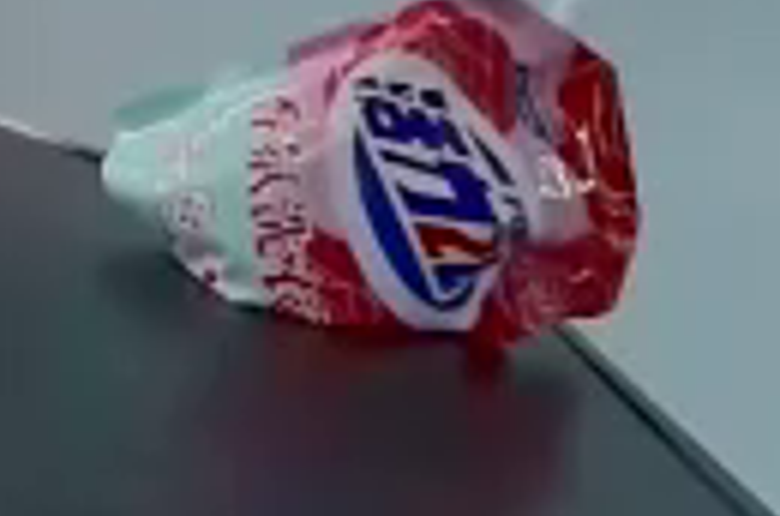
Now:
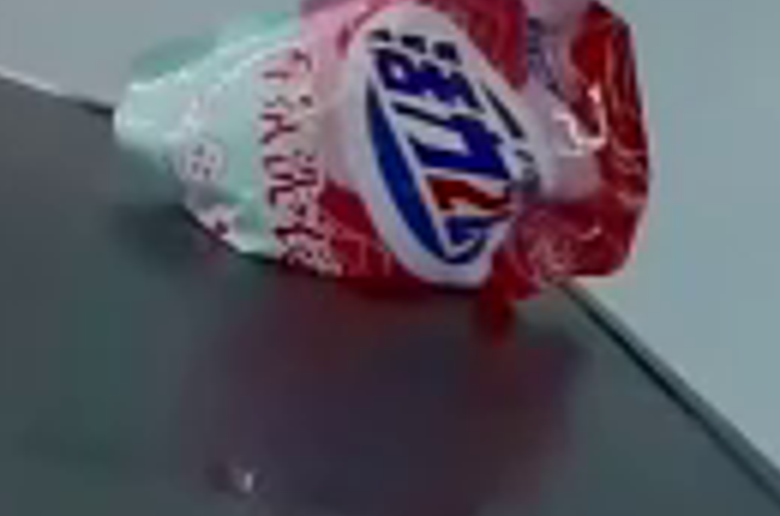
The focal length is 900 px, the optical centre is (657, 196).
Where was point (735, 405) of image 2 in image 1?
[731, 438]
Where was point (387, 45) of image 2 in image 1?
[373, 92]
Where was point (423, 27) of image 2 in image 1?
[409, 74]
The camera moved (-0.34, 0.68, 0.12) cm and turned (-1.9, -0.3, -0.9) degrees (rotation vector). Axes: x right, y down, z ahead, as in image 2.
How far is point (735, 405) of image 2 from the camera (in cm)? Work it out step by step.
Match in image 1: (731, 438)
Lens distortion: small
Without the rotation = (731, 438) rotated by (1.9, 0.3, 0.9) degrees = (732, 408)
Parallax in x = 732 - 735 = -3 px, too small to triangulate
Depth: about 124.4 cm
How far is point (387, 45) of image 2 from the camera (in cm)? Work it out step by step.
Match in image 1: (373, 92)
Lens distortion: too large to triangulate
Depth: about 42.9 cm
